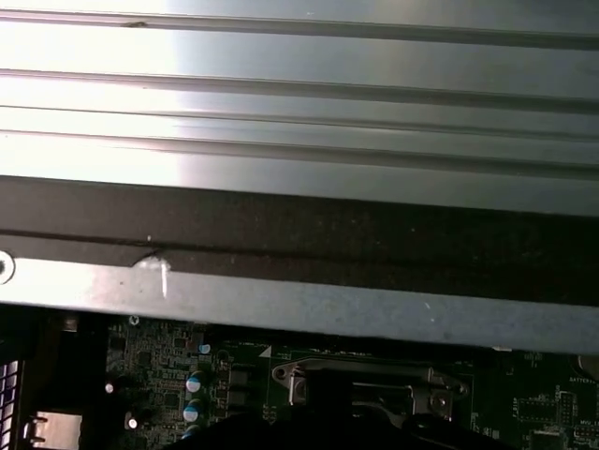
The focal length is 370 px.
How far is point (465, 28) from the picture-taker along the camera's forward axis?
0.738 ft

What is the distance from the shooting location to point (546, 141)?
0.225 metres

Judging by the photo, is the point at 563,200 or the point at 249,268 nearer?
the point at 249,268

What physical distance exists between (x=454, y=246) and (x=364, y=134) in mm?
195

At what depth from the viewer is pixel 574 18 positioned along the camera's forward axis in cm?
22.2

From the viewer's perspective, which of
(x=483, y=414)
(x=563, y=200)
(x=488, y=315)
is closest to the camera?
(x=488, y=315)

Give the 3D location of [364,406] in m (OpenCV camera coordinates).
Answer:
(0.033, 0.091, 0.189)

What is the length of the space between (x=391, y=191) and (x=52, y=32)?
24.3 cm

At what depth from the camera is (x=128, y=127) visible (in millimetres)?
239

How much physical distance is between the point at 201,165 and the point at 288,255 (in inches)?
8.04

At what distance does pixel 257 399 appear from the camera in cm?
19.7

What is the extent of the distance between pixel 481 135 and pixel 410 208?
0.695ft

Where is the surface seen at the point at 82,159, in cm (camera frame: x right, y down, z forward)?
(-14.2, -4.6, 24.1)

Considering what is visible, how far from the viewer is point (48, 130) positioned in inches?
9.49

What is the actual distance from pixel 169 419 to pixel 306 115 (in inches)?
7.59

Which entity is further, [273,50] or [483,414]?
[273,50]

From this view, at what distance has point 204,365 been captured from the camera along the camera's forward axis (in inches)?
7.85

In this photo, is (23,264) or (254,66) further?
(254,66)

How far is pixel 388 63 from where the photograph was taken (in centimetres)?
22.8

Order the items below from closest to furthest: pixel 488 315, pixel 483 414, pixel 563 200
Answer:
pixel 488 315
pixel 483 414
pixel 563 200

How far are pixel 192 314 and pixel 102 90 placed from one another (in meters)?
0.241

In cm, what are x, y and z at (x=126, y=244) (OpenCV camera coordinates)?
(-2.5, 0.2, 5.3)

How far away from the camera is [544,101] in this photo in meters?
0.223
